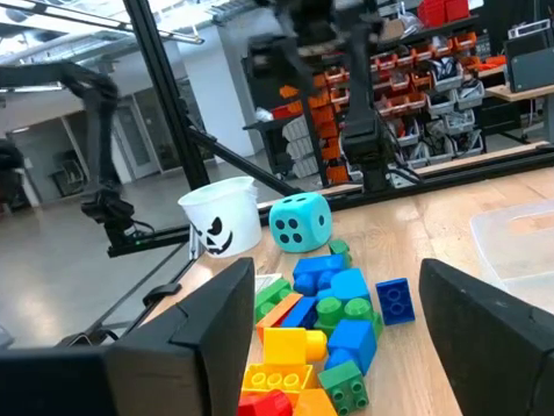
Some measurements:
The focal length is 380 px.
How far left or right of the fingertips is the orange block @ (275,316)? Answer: left by 4.5cm
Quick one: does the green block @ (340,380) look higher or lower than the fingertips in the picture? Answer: lower
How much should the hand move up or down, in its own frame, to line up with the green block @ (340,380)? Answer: down by 17.6cm
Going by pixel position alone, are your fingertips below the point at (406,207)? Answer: yes
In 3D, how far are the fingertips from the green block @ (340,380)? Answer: 22.3cm
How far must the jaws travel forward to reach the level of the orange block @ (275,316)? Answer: 23.7cm
